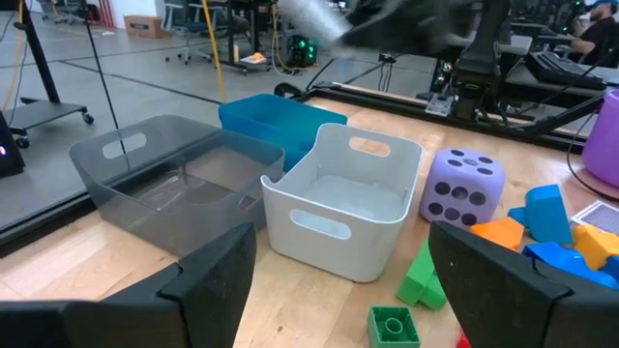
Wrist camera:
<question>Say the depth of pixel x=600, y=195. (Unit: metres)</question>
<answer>0.489m from the camera.</answer>
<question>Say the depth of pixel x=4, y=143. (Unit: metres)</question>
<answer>1.865m from the camera.</answer>
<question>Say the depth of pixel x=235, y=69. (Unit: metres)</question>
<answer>4.493m from the camera.</answer>
